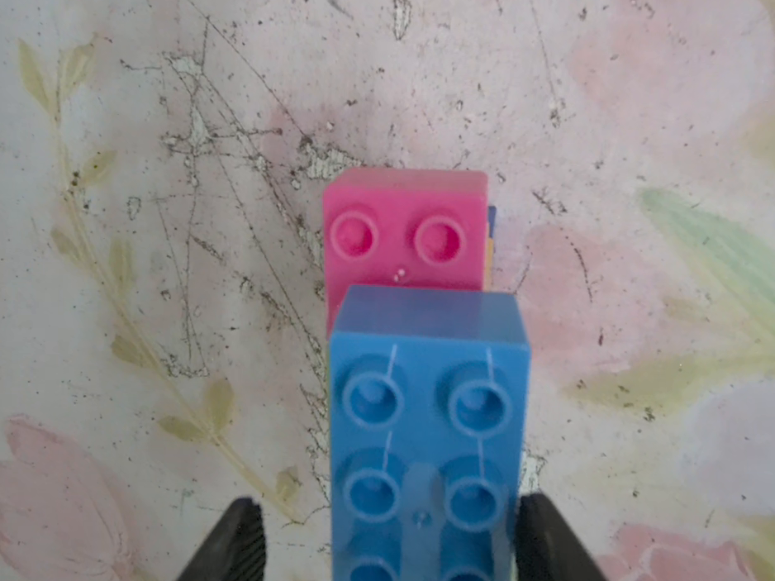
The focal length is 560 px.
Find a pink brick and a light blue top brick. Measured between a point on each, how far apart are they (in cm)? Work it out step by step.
Pink brick: pixel (407, 235), depth ≈ 10.4 cm
Light blue top brick: pixel (430, 489), depth ≈ 9.1 cm
Gap in the image plane ≈ 3.9 cm
Depth gap = 10.4 - 9.1 = 1.3 cm
Distance = √(gap in the image plane² + depth gap²) = √(3.9² + 1.3²) = 4.1 cm
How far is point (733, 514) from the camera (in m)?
0.23
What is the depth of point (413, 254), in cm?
10.4
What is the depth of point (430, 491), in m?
0.09
